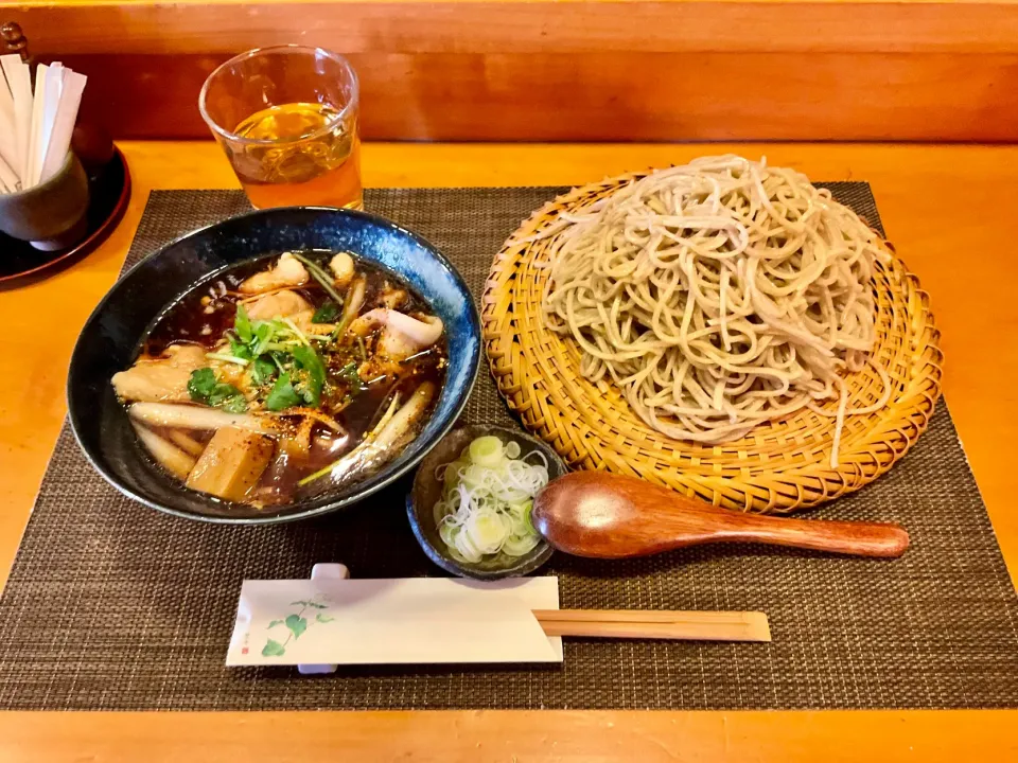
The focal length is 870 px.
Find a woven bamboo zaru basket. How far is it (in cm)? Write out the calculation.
Pixel: (696, 465)
Edge pixels: (486, 348), (918, 433)
Apparent size = √((918 − 486)² + (433 − 348)²) = 440 px
Real size ≈ 22.6 cm
Distance from the camera = focal length × real size ÷ apparent size = 870 × 22.6 ÷ 440 = 44.7 cm
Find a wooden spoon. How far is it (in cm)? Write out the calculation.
Pixel: (681, 522)
Edge pixels: (534, 510), (907, 542)
Apparent size = √((907 − 534)² + (542 − 510)²) = 374 px
Real size ≈ 17.5 cm
Distance from the camera = focal length × real size ÷ apparent size = 870 × 17.5 ÷ 374 = 40.7 cm
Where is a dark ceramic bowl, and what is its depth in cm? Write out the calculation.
Pixel: (204, 264)
Edge pixels: (70, 407), (458, 277)
Apparent size = √((458 − 70)² + (407 − 277)²) = 409 px
Real size ≈ 20.2 cm
Distance from the camera = focal length × real size ÷ apparent size = 870 × 20.2 ÷ 409 = 43.0 cm
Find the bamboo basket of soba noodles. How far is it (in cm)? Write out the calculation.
Pixel: (715, 334)
Edge pixels: (486, 289), (937, 382)
Apparent size = √((937 − 486)² + (382 − 289)²) = 460 px
Real size ≈ 24.1 cm
Distance from the camera = focal length × real size ÷ apparent size = 870 × 24.1 ÷ 460 = 45.6 cm
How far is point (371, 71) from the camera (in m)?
0.585
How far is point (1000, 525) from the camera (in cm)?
44.1
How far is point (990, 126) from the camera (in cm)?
60.3
